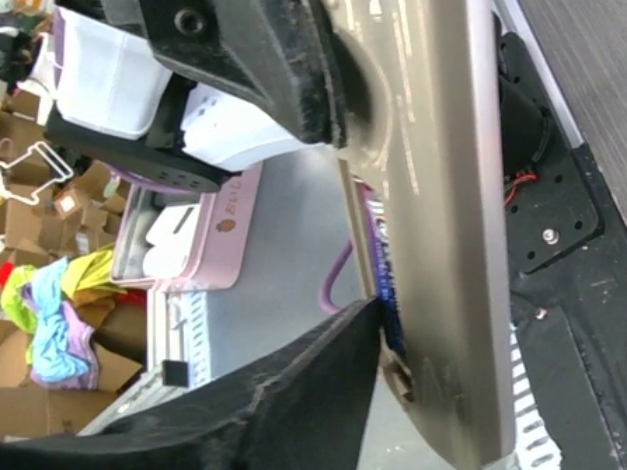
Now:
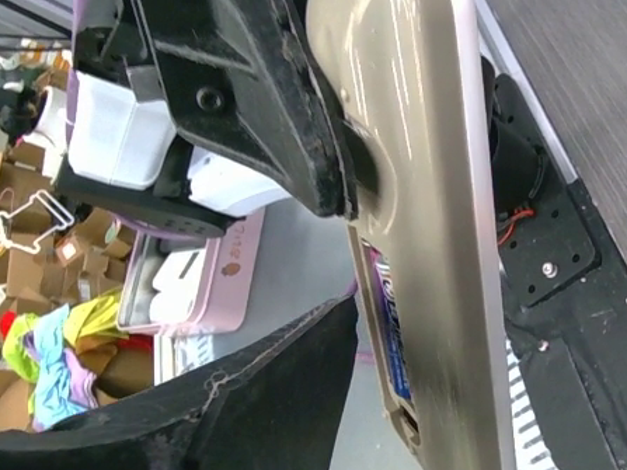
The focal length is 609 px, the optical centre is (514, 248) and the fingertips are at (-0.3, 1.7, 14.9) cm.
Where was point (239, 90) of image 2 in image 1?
[220, 10]
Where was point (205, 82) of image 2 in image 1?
[185, 2]
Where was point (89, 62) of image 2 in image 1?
out of view
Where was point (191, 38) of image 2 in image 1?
out of view
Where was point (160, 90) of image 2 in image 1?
[136, 12]
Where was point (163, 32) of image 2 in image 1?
out of view
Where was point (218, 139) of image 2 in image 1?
[197, 64]
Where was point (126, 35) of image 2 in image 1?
out of view
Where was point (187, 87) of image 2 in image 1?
[164, 7]
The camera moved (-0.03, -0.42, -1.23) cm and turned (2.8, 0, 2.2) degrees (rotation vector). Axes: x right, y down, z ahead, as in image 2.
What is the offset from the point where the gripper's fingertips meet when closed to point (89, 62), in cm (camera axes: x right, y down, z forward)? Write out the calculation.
In image 1: out of view, so can't triangulate
Depth by eye ≈ 27.7 cm
Right of the camera ≈ -19.6 cm
Down from the camera ≈ -8.6 cm
From the fingertips = (right, down, depth) - fingertips = (-19.6, -8.6, 27.7) - (-0.3, 1.7, 14.9) = (-19.3, -10.3, 12.8) cm
If I closed now, would that point be between the fingertips? no
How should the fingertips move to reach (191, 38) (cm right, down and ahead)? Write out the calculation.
In image 1: out of view, so can't triangulate
Depth by eye ≈ 15.5 cm
Right of the camera = (x - centre x) * depth / focal length = (191 - 514) * 15.5 / 609 = -8.2 cm
Down from the camera = (y - centre y) * depth / focal length = (38 - 248) * 15.5 / 609 = -5.3 cm
From the fingertips = (right, down, depth) - fingertips = (-8.2, -5.3, 15.5) - (-0.3, 1.7, 14.9) = (-7.9, -7.0, 0.6) cm
If I closed now, would that point be between the fingertips? no
